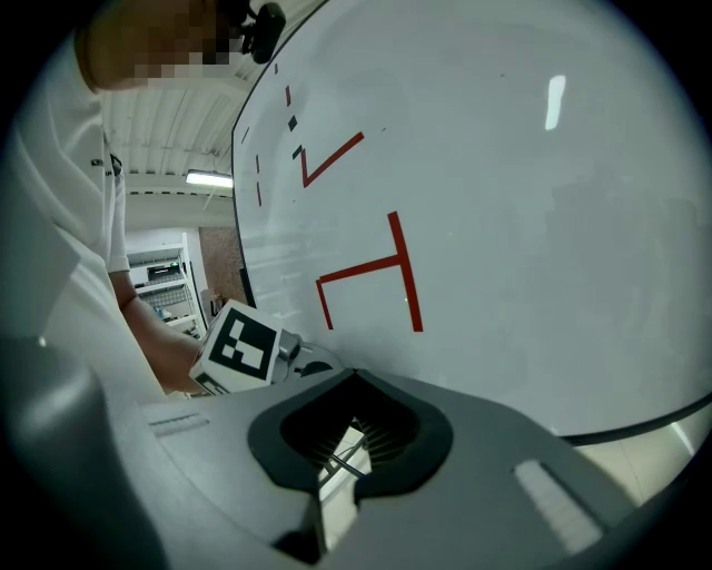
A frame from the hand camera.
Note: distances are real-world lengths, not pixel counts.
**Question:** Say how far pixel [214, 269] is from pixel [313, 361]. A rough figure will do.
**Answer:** ~6075mm

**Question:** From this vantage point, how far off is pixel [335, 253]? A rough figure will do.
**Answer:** ~215mm

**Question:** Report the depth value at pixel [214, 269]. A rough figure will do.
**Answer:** ~4340mm

